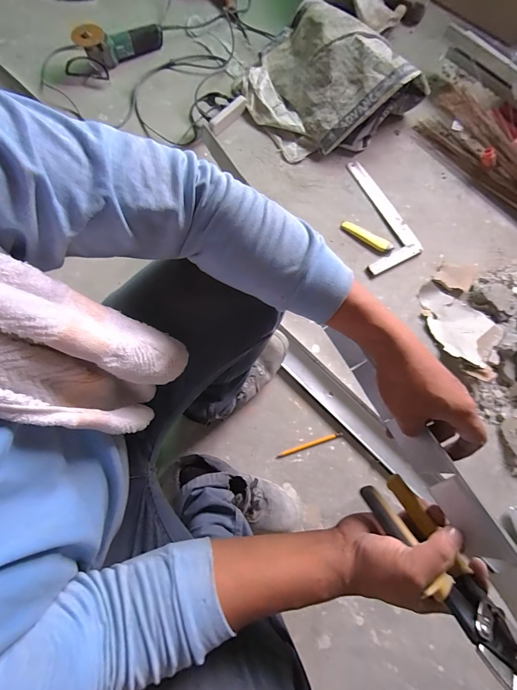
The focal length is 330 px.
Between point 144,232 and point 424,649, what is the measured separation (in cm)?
93.6

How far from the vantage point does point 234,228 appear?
0.984 ft

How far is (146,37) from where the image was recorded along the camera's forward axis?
1.124 m

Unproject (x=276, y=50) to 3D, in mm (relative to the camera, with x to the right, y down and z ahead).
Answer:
(58, -955, 1056)

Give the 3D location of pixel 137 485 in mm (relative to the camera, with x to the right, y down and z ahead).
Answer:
(-163, 188, 435)

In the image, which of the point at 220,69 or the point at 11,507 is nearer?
the point at 11,507

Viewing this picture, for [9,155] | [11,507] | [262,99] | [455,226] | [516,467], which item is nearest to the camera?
[9,155]

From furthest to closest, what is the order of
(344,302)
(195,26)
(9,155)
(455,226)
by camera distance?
1. (195,26)
2. (455,226)
3. (344,302)
4. (9,155)

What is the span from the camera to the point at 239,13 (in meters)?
1.201

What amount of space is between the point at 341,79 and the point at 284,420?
97.2 cm

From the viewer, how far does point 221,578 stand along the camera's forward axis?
1.031ft

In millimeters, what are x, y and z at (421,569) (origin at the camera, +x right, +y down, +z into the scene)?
(144, 199, 288)

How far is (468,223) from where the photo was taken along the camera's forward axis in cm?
92.8

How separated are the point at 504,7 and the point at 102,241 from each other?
1661mm

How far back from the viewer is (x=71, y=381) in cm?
27.8

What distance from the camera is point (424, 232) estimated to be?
932 mm

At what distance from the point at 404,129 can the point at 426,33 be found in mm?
416

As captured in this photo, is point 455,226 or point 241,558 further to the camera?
point 455,226

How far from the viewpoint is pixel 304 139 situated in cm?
99.4

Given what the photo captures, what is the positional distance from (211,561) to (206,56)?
144.0 cm

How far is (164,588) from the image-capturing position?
0.310 meters

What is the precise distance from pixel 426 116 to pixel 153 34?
96.6 centimetres

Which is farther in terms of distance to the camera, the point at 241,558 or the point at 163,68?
the point at 163,68
